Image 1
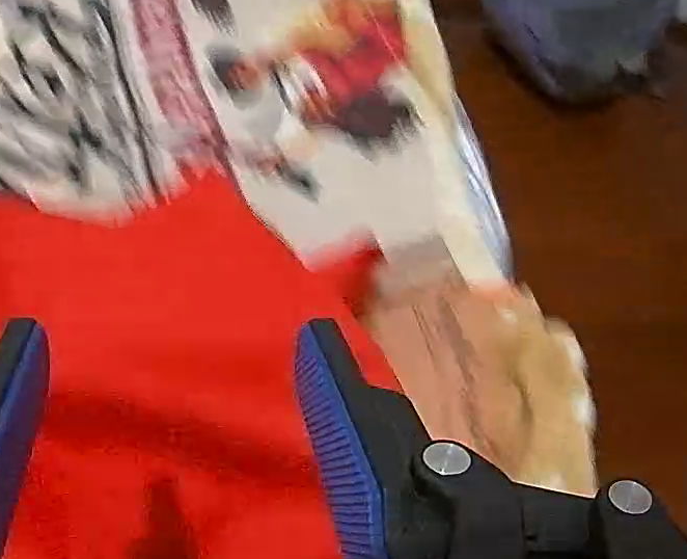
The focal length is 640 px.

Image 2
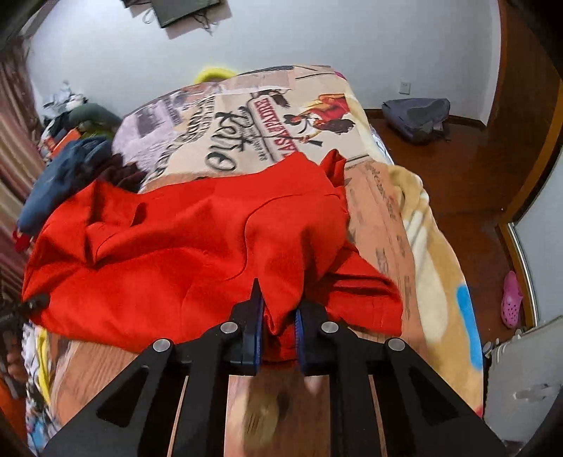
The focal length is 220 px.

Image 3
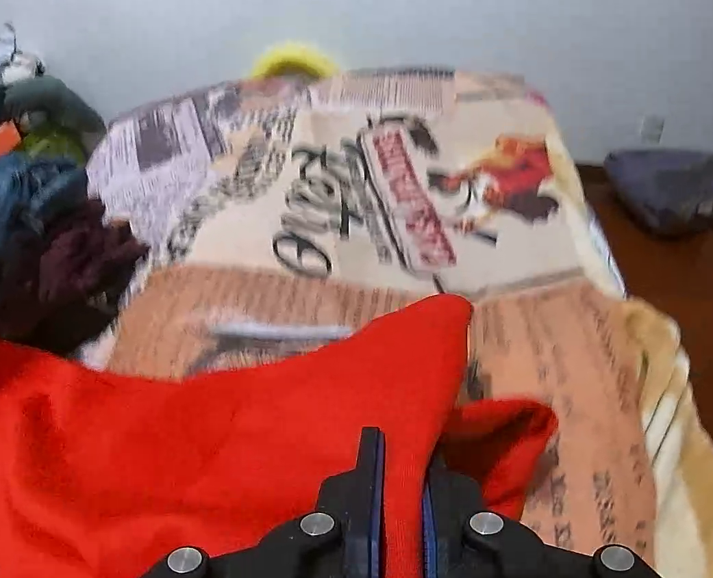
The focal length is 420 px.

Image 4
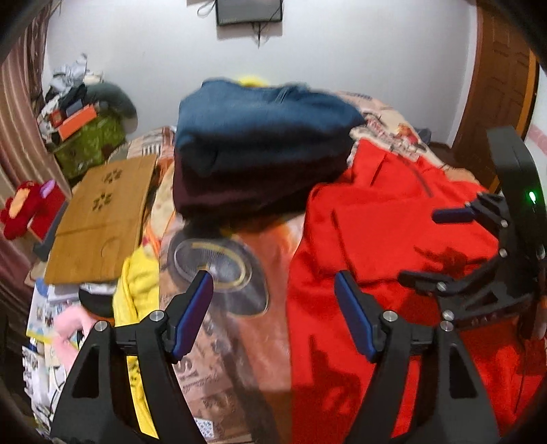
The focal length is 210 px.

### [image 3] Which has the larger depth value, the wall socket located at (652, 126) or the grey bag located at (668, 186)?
wall socket

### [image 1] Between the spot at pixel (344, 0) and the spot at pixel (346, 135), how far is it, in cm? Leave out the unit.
15.0

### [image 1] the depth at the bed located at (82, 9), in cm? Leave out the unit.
44.6

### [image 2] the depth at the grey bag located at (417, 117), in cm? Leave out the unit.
90.0

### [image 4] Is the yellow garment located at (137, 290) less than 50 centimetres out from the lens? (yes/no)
yes

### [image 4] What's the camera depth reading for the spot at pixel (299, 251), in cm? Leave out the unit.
24.5

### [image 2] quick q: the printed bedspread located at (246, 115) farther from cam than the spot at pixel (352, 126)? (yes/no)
yes

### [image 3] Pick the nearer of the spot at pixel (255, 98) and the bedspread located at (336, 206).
bedspread located at (336, 206)

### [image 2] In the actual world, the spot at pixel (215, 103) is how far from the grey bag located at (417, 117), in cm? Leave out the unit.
108.6

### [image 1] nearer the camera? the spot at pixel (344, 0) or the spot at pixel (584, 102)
spot at pixel (344, 0)

